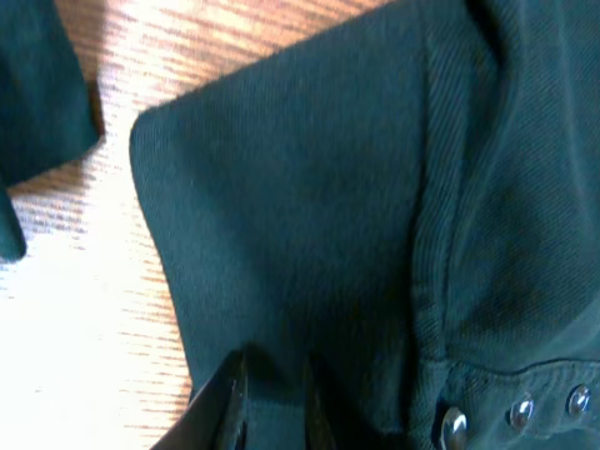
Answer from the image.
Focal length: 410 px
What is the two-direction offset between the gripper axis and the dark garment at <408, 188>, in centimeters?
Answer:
Right: 2.7 centimetres and up: 4.3 centimetres
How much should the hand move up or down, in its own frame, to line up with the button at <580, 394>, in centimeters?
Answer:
Down: 3.5 centimetres
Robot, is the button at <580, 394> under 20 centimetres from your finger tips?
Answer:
Yes
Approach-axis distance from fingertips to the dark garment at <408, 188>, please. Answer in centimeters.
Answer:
0.7 centimetres
